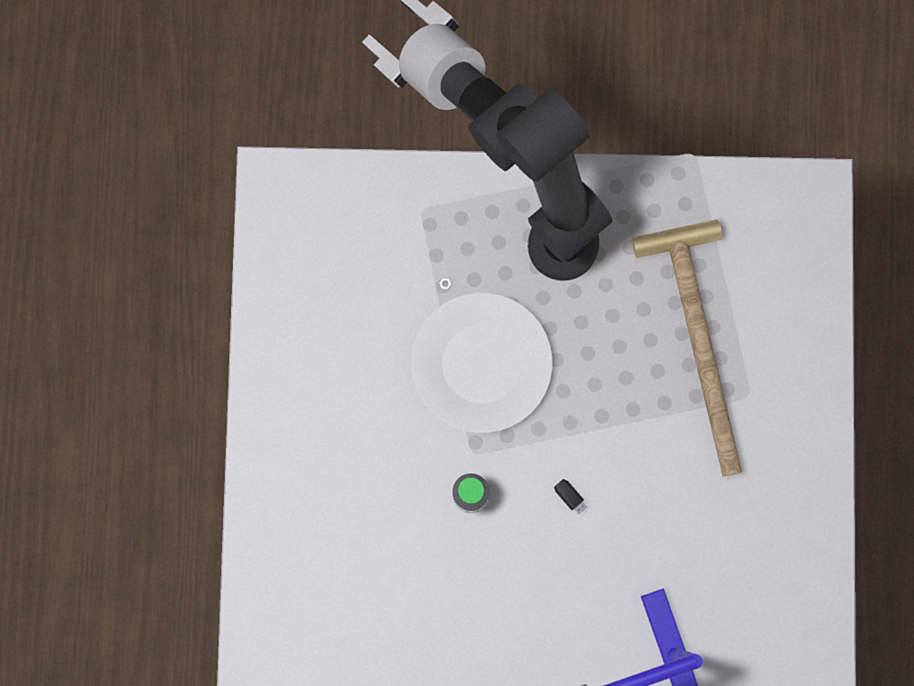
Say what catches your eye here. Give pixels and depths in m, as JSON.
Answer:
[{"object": "bottle", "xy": [470, 493], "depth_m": 2.214}, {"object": "hammer", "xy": [697, 326], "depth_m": 2.325}]

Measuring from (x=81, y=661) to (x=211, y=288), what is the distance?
0.651m

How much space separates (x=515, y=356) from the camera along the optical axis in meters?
2.343

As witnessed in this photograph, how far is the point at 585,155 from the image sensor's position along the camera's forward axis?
238.1cm

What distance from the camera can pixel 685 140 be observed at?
3182 millimetres

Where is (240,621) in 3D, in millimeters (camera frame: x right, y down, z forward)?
(-267, 343, 2307)

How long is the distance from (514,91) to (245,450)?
1.925ft

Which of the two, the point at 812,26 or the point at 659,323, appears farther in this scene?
the point at 812,26

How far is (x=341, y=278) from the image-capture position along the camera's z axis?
2362 millimetres

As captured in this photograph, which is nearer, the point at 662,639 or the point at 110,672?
the point at 662,639

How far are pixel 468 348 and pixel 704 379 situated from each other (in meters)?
0.296

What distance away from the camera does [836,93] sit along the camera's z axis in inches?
125.63

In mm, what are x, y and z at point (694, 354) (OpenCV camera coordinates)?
(296, 14, 2329)

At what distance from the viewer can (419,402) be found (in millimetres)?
2341

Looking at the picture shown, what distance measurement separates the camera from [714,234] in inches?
92.16

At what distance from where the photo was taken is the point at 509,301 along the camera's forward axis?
7.673 ft

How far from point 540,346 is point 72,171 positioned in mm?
1173
